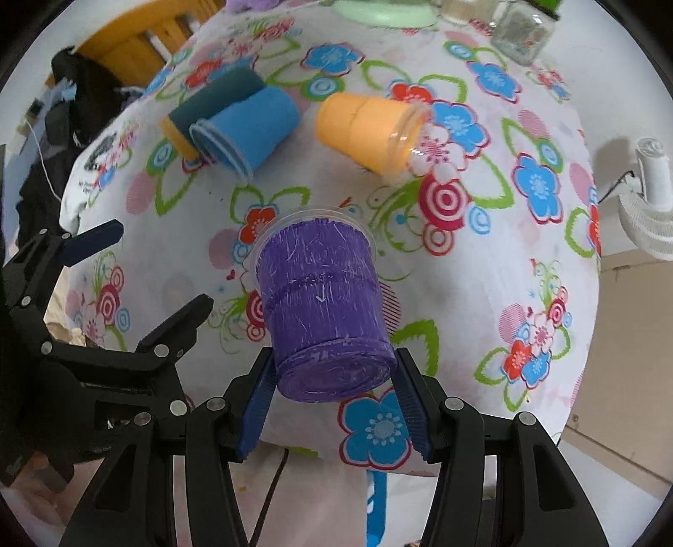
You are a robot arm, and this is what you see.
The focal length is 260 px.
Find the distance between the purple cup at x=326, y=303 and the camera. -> 0.099 m
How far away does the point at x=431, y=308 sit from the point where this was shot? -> 0.205 m
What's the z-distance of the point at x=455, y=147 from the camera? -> 0.212 m
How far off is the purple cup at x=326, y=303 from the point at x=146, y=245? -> 0.248 m
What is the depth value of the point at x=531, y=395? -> 0.192 m
